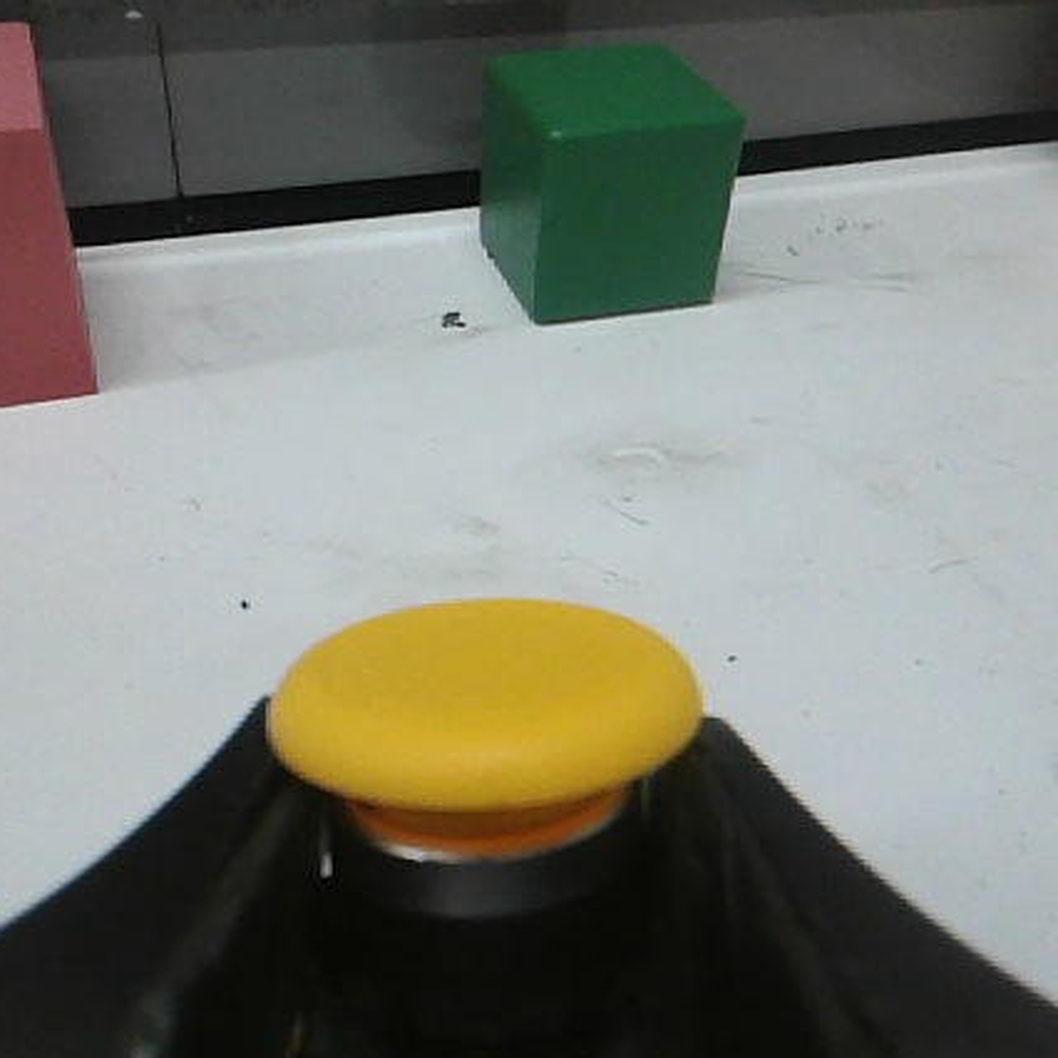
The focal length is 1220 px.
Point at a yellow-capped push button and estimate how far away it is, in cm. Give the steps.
Pixel: (515, 709)
Opposite edges: (272, 740), (693, 679)
Apparent size = √((693 - 272)² + (740 - 679)²) = 425 px
Actual size ≈ 3.8 cm
Distance = focal length · actual size / apparent size = 1220 · 3.8 / 425 = 10.9 cm
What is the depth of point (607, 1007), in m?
0.106
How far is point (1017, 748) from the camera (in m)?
0.200
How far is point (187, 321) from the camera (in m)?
0.291
